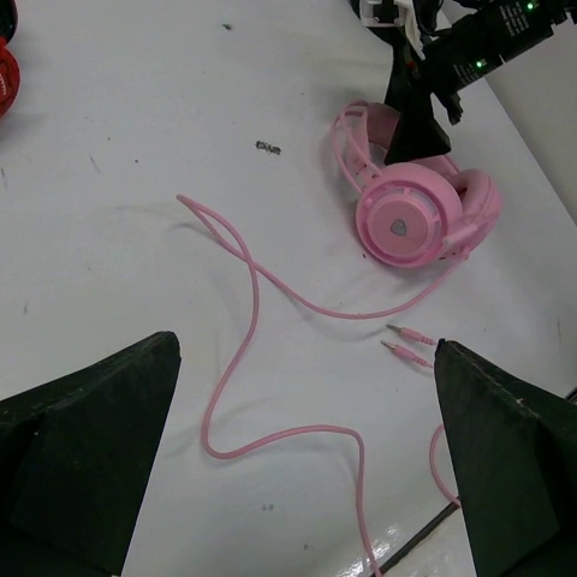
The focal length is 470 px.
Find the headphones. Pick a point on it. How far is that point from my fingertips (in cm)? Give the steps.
Where the fingertips would meet: at (303, 345), depth ≈ 14.9 cm
Headphones: at (423, 210), depth ≈ 43.6 cm
Ahead = object depth - fingertip depth = 43.6 - 14.9 = 28.7 cm
Right of the fingertips ≈ 9.9 cm
Down from the fingertips ≈ -9.2 cm
Distance = √(ahead² + right² + down²) = √(28.7² + 9.9² + (-9.2)²) = 31.7 cm
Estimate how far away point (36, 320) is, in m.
0.306
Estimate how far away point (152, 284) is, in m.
0.359
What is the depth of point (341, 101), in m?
0.589
